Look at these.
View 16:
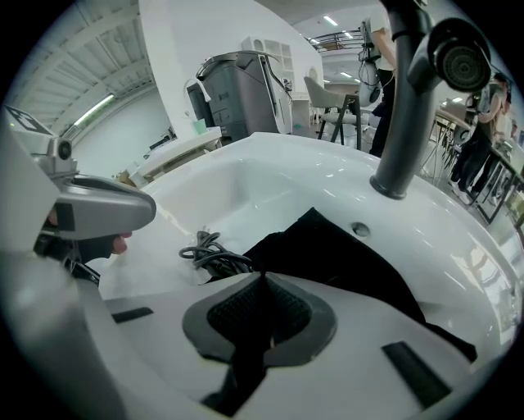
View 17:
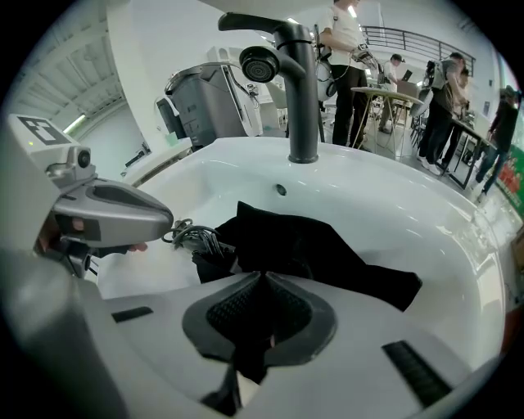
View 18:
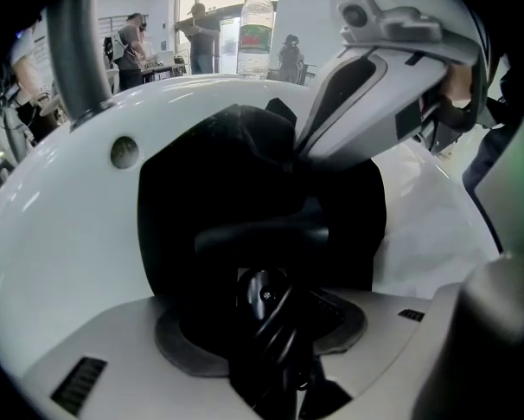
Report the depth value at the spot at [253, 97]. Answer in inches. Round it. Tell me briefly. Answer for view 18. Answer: About 6 inches.
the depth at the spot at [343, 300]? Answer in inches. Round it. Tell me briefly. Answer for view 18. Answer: Close to 2 inches.
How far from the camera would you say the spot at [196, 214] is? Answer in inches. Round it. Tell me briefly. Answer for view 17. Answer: Looks like 12 inches.
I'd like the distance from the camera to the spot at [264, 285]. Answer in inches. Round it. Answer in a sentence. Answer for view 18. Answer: Its depth is about 3 inches.
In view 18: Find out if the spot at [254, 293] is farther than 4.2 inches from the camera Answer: no
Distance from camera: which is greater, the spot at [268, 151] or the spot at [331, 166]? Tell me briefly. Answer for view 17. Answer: Probably the spot at [268, 151].
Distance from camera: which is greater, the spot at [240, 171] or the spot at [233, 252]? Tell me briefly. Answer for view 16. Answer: Farther: the spot at [240, 171]
